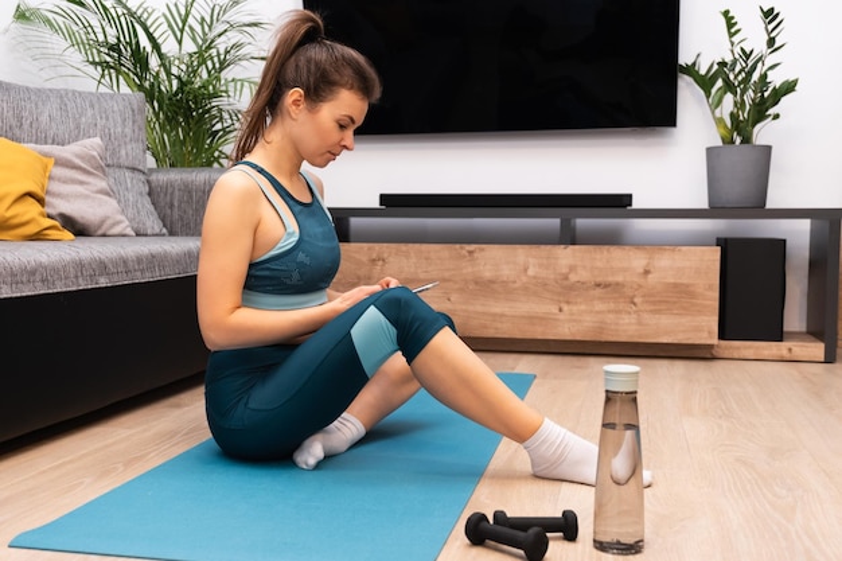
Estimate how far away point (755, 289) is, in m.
3.16
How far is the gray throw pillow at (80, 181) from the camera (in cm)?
269.9
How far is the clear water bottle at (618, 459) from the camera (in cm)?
130.4
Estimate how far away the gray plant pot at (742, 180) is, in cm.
320.9
